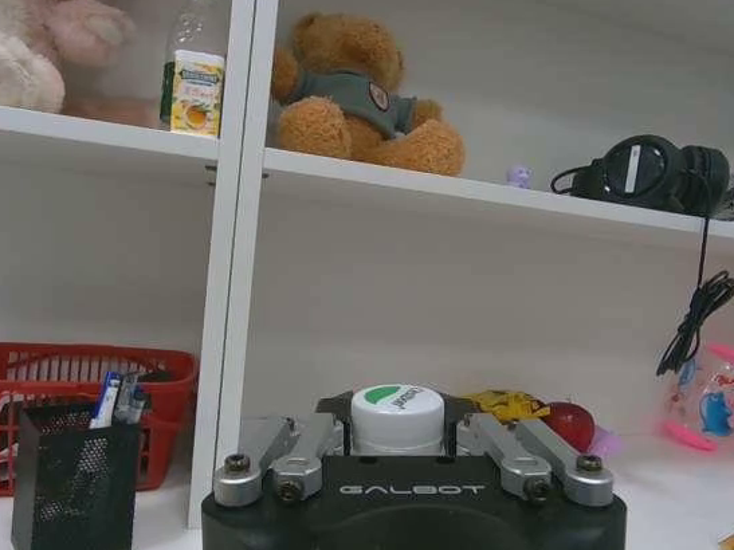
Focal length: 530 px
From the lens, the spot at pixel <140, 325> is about 65.8 cm away.
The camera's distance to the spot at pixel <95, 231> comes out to 63.7 cm.
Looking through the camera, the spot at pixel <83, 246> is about 63.4 cm away.
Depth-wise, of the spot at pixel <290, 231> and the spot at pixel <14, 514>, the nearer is the spot at pixel <14, 514>.
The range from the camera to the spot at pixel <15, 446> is 47.1 cm.
